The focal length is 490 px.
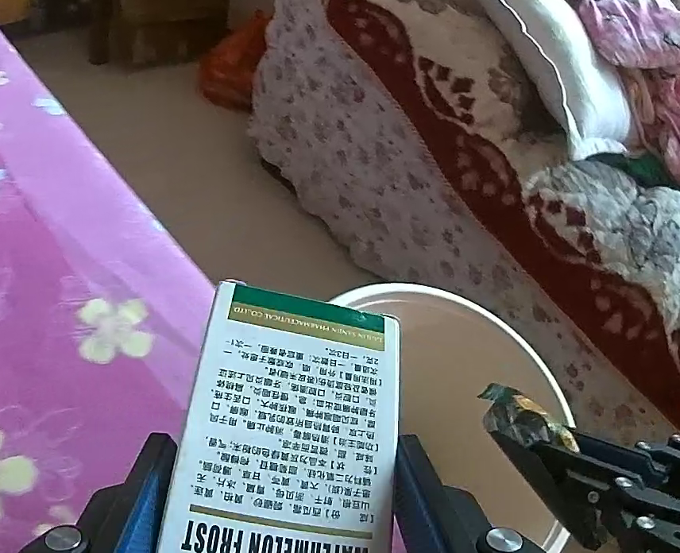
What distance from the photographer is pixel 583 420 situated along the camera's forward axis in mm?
659

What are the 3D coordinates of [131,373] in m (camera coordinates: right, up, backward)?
(-0.094, -0.043, -0.203)

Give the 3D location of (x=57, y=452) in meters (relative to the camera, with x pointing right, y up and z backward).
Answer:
(-0.115, -0.071, -0.167)

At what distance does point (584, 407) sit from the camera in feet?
2.13

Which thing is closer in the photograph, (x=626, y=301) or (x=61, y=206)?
(x=61, y=206)

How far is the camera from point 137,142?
1.04 meters

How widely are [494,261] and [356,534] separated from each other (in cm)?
63.1

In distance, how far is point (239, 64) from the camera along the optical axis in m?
1.18

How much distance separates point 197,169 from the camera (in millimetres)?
1032

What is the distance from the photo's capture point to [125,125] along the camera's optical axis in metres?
1.07

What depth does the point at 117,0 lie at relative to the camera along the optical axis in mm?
1070

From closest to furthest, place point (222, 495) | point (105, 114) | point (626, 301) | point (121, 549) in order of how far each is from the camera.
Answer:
1. point (121, 549)
2. point (222, 495)
3. point (626, 301)
4. point (105, 114)

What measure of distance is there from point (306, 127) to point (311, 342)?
2.777ft

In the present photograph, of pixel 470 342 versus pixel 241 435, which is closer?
pixel 241 435

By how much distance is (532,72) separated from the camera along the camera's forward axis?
2.103ft

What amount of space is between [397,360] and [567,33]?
2.313 feet

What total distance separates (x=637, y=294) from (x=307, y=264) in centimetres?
59.3

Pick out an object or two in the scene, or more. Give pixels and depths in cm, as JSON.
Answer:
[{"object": "white medicine box", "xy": [280, 502], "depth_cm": 9.4}, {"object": "patterned sofa", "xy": [448, 128], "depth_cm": 66.0}]
